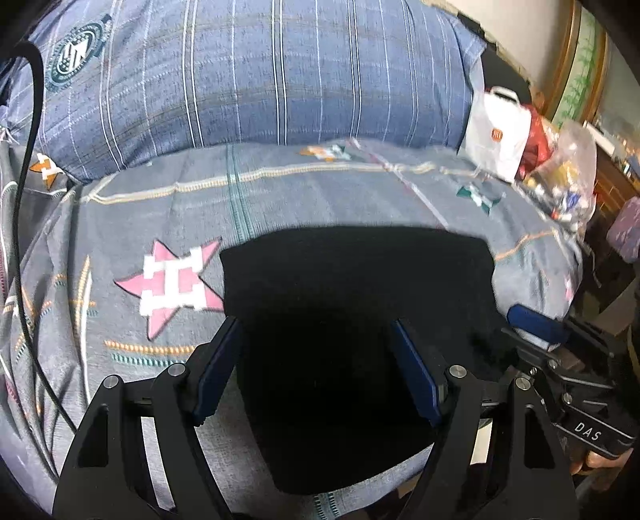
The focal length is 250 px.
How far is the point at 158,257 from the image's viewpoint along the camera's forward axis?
187mm

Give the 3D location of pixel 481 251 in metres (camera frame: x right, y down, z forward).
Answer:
(0.147, -0.010, 0.184)

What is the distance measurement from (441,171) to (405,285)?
13.52 inches

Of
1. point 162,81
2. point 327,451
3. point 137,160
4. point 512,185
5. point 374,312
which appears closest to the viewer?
point 327,451

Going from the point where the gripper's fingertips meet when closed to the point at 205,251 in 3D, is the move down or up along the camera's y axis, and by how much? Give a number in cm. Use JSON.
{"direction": "up", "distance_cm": 4.5}

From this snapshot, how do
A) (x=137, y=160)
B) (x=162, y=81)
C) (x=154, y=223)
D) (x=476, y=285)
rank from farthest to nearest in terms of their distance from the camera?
(x=137, y=160), (x=162, y=81), (x=154, y=223), (x=476, y=285)

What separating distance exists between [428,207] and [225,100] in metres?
0.362

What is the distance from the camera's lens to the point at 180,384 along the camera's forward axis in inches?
2.56

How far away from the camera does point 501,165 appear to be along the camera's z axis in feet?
1.525

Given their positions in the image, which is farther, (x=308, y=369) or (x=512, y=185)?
(x=512, y=185)

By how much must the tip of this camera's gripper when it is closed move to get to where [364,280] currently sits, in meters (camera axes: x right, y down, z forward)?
(0.028, -0.024, 0.013)

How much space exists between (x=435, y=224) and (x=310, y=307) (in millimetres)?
222

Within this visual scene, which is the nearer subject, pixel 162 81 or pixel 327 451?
pixel 327 451

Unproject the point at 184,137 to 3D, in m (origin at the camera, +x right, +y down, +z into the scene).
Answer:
(-0.226, -0.213, 0.338)

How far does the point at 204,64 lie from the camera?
27.5cm

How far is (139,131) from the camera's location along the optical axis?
28.7 cm

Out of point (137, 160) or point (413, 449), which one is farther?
point (137, 160)

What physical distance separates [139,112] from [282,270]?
39.0 centimetres

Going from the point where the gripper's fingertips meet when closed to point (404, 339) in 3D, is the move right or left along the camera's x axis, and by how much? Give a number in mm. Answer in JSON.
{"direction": "right", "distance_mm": 37}

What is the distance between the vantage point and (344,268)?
14.5 centimetres

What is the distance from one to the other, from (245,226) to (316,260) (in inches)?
4.31

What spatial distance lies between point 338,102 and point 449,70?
367 mm

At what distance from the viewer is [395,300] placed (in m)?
0.142

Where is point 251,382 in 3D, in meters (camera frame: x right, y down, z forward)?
(-0.036, 0.065, 0.120)

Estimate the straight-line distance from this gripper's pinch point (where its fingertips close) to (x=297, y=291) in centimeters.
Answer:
2.2

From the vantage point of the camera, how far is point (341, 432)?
0.106m

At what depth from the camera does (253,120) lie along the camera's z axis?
14.63 inches
